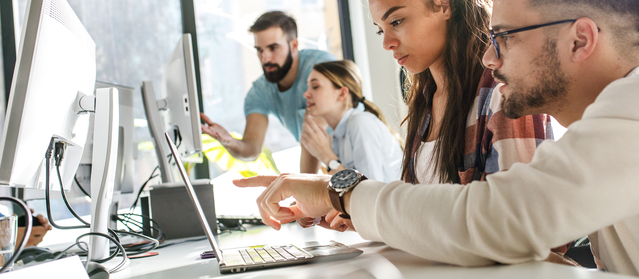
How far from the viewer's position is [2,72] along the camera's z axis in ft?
10.3

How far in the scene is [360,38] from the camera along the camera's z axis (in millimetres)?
3585

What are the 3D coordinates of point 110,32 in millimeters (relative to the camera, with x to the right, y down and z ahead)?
(-1527, -789, 3282)

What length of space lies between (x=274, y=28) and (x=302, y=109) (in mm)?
680

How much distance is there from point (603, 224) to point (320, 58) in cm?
302

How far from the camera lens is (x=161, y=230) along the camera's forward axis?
4.82 feet

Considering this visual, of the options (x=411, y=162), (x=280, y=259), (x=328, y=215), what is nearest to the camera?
(x=280, y=259)

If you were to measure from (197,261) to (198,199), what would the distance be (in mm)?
605

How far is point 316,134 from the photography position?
2.75 m

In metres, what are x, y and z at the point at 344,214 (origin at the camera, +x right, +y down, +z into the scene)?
(0.04, 0.11, 0.66)

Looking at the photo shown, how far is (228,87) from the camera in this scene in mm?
3402

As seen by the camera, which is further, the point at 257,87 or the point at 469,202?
the point at 257,87

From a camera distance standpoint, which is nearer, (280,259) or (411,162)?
(280,259)

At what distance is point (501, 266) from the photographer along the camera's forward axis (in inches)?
21.1

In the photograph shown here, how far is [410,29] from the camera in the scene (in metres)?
1.23

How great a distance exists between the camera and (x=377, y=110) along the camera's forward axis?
290cm

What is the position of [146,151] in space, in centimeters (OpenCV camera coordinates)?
(-127, 9, 327)

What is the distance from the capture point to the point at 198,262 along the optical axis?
0.93 metres

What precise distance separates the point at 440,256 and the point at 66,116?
88 cm

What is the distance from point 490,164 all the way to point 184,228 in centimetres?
103

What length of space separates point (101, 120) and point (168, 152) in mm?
668

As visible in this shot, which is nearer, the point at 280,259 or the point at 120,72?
the point at 280,259

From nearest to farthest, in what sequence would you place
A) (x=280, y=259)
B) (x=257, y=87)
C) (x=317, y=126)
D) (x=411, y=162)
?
(x=280, y=259) < (x=411, y=162) < (x=317, y=126) < (x=257, y=87)
